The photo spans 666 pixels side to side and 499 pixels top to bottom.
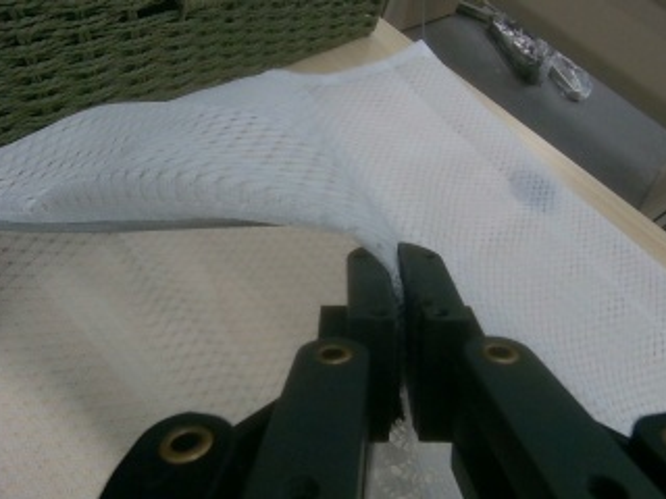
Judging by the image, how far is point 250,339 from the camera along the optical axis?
9.46 inches

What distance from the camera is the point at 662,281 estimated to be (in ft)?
1.197

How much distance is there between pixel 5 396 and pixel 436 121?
0.355m

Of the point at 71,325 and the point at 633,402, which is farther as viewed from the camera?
the point at 633,402

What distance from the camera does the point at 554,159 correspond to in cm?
42.4

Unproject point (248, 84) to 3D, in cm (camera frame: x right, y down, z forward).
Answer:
(-6.5, -12.8, 35.0)

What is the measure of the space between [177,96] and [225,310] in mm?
168

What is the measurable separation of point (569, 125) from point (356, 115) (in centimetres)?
182.3

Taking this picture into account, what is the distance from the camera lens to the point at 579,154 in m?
1.756

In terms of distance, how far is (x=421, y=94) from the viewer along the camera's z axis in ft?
1.362

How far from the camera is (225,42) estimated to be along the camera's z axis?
12.52 inches

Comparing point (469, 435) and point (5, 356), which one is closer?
point (469, 435)

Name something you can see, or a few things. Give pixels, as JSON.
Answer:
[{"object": "mesh bag", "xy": [492, 196]}]

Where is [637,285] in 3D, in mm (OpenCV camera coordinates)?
(245, 29, 353)

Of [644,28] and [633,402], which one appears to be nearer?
[633,402]

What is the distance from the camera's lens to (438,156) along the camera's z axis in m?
0.372

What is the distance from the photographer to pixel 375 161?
0.347 meters

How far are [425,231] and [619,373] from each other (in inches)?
6.35
